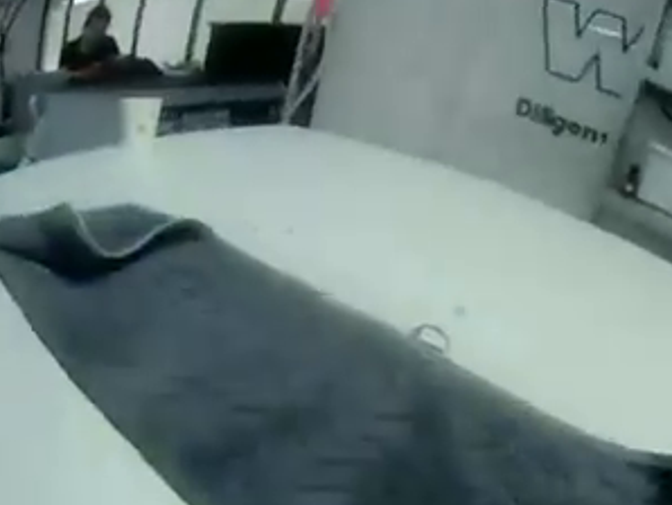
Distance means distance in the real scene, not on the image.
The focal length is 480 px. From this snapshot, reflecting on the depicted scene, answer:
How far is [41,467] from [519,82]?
2663 millimetres

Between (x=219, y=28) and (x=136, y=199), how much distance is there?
3.643 m

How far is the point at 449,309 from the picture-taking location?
1.242 feet

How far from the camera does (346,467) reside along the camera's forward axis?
20.0 cm

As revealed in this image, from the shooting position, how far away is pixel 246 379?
0.824 ft

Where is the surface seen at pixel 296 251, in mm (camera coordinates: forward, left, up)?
(444, 36, 2)

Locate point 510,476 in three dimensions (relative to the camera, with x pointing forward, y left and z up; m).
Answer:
(0.202, -0.085, -0.108)

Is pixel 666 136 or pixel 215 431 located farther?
pixel 666 136

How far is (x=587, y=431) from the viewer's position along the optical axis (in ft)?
0.839

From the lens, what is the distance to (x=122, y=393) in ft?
0.757

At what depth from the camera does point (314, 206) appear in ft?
1.902

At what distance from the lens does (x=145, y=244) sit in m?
0.360

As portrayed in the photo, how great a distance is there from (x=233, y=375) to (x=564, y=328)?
0.293 m

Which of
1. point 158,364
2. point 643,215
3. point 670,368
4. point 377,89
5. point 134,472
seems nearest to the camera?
point 134,472

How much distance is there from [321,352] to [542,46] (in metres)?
2.554

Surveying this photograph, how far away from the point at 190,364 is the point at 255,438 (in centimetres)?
6.9

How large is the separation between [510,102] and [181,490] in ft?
8.613

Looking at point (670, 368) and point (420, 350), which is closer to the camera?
point (420, 350)

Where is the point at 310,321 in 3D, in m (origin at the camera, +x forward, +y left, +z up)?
(0.315, 0.017, -0.045)

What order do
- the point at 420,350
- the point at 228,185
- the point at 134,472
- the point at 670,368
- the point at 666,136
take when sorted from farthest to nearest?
the point at 666,136 > the point at 228,185 > the point at 670,368 > the point at 420,350 > the point at 134,472

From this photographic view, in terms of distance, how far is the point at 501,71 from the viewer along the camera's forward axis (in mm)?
2393

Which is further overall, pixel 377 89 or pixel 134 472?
pixel 377 89

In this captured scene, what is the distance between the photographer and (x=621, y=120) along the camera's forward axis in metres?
2.099
